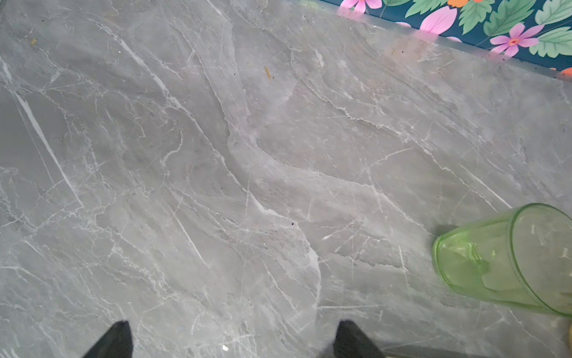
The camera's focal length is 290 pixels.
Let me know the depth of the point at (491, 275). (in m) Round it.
0.28 m
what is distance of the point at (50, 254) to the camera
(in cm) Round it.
22 cm
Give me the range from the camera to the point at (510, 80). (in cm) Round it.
48 cm
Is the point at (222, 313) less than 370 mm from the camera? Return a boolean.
true
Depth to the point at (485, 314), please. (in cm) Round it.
35 cm
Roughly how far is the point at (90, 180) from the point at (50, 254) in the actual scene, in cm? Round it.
7 cm
